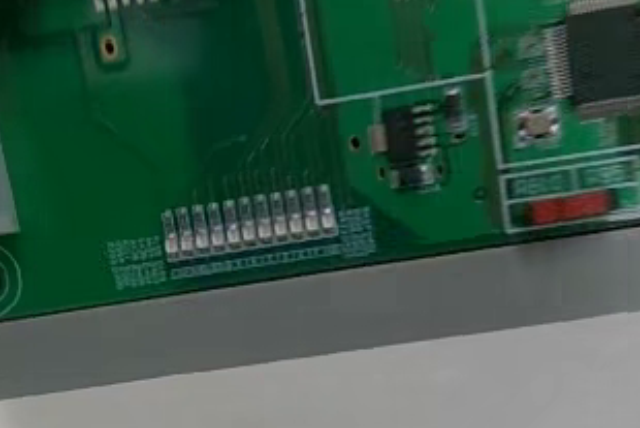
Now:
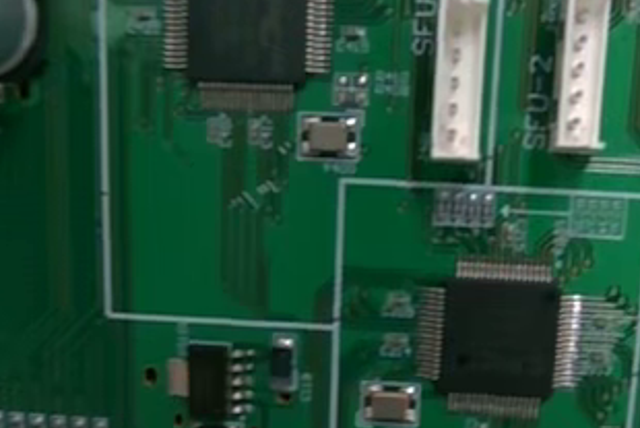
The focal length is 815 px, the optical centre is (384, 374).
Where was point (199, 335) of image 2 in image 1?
[388, 103]
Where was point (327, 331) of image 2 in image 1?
[481, 79]
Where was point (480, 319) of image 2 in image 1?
[593, 41]
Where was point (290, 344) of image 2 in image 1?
[456, 94]
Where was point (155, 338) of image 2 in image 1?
[355, 113]
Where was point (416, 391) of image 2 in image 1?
[555, 110]
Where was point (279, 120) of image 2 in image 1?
out of view
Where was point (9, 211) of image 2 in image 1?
[235, 41]
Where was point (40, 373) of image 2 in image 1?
[273, 160]
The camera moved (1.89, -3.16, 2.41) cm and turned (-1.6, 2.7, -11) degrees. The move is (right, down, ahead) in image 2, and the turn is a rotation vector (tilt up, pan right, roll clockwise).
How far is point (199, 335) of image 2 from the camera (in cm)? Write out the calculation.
Same point in image 1: (388, 103)
Lens distortion: small
With the camera's turn undone = (388, 103) rotated by (1.6, -2.7, 11) degrees = (404, 80)
Shift in y = 80 - 335 = -255 px
Pixels from centre = 80 - 374 = -294 px
Depth = (focal length * move down - pixels from centre * move ahead) / shift = (815 * (-3.16) - (-294) * 2.41) / (-255) = (-2575.4 - (-708.54)) / (-255) = -1866.86 / (-255) = 7.3 cm
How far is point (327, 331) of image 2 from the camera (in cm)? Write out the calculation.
Same point in image 1: (481, 79)
Lens distortion: small
With the camera's turn undone = (481, 79) rotated by (1.6, -2.7, 11) degrees = (500, 75)
Shift in y = 75 - 331 = -256 px
Pixels from centre = 75 - 374 = -299 px
Depth = (focal length * move down - pixels from centre * move ahead) / shift = (815 * (-3.16) - (-299) * 2.41) / (-256) = (-2575.4 - (-720.59)) / (-256) = -1854.81 / (-256) = 7.2 cm
